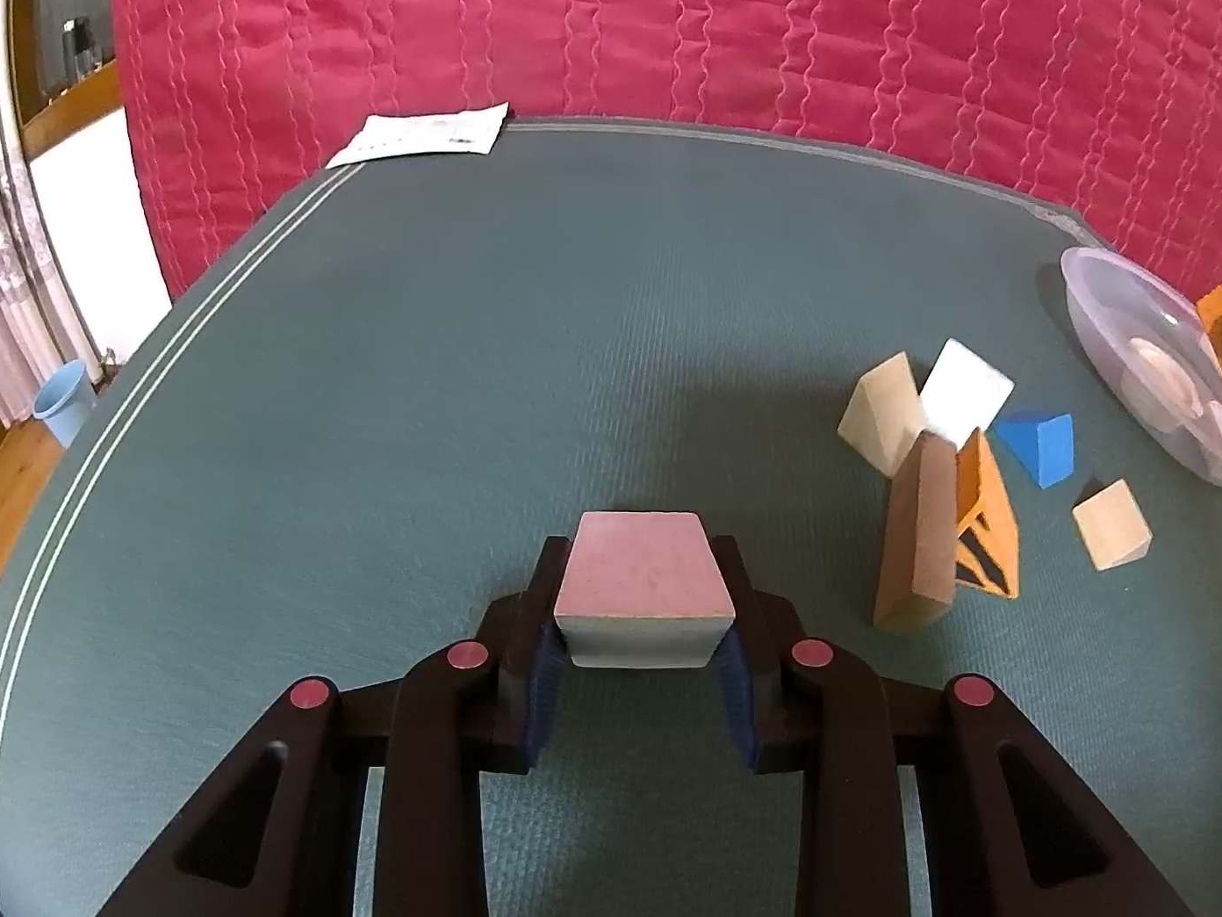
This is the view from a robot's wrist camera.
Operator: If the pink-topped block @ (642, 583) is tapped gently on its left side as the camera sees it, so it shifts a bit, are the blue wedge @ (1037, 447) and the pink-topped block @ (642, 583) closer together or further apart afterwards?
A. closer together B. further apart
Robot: A
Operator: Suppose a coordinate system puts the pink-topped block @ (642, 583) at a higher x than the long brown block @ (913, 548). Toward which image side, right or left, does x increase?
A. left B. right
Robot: A
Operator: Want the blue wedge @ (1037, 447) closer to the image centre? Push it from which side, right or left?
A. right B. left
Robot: A
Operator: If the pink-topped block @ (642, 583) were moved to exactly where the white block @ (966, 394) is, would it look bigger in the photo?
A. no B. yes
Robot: A
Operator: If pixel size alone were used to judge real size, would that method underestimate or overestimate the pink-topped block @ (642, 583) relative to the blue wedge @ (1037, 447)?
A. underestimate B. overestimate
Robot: B
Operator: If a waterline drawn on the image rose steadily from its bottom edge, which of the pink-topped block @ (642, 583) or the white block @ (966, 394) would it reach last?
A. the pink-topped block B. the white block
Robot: B
